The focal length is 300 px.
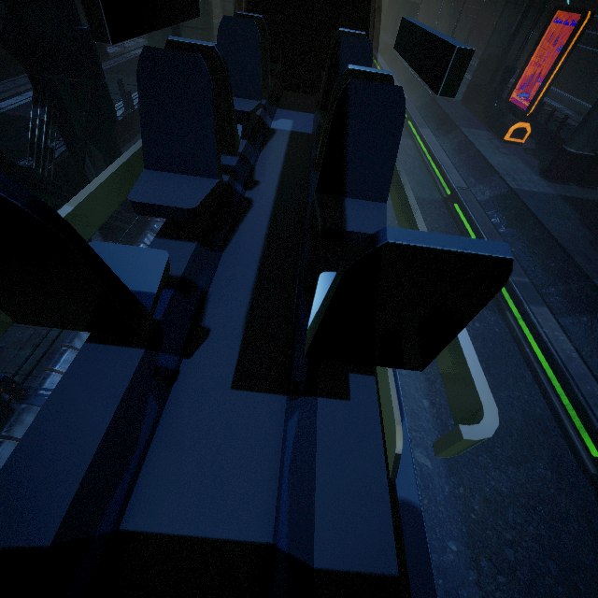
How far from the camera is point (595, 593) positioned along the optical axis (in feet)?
14.6

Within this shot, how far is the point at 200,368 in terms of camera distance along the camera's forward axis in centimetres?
165

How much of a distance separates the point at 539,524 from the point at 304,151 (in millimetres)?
6950

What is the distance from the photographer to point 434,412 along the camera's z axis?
608cm

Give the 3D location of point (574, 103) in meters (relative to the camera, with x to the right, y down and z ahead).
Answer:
(22.29, -15.86, 24.22)

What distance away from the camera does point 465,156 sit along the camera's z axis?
47.5 ft

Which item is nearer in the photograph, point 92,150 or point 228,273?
point 228,273

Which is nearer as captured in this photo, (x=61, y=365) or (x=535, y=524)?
(x=61, y=365)

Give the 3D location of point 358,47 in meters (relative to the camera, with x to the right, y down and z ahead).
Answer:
(0.62, -2.64, 3.13)

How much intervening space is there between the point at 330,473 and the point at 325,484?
46mm

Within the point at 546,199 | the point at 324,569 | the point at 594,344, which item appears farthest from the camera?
the point at 546,199

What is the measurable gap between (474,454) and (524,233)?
815cm

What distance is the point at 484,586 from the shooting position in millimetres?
4355

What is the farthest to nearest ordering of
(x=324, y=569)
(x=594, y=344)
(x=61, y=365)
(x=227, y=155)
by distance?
(x=594, y=344)
(x=61, y=365)
(x=227, y=155)
(x=324, y=569)

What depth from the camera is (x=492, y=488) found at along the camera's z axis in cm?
525

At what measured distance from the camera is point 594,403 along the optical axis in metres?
5.81

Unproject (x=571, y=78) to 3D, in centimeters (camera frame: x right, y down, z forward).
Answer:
(2438, -1970, 2677)

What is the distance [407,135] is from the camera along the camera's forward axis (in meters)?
17.5

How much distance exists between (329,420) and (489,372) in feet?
23.1

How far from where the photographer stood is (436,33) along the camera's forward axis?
2.22 meters

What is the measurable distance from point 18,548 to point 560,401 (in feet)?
28.0

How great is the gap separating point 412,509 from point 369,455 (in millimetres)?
1293

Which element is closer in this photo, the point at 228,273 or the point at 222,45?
the point at 228,273
